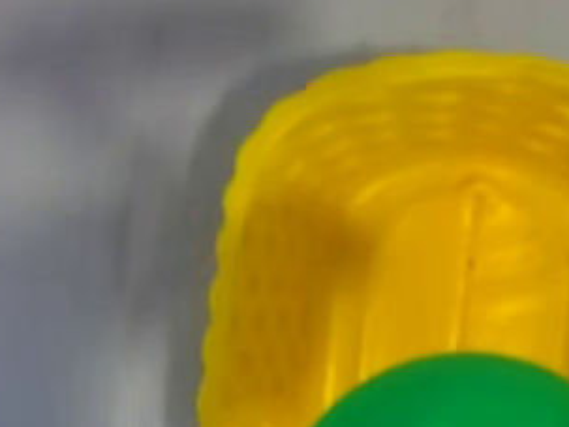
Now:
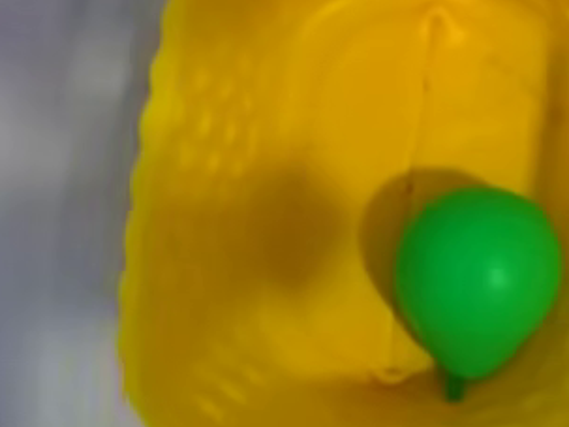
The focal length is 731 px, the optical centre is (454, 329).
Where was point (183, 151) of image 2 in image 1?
[243, 364]
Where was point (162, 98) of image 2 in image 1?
[221, 324]
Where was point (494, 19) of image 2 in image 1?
[535, 193]
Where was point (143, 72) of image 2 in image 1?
[197, 245]
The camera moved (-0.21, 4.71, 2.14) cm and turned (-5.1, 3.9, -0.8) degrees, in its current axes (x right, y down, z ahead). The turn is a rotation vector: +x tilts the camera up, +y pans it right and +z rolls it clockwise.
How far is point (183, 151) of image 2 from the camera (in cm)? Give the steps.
Same point in image 1: (243, 364)
Lens distortion: too large to triangulate
Depth by eye ≈ 22.0 cm
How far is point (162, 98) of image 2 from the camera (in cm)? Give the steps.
Same point in image 1: (221, 324)
Lens distortion: too large to triangulate
Depth by eye ≈ 20.0 cm
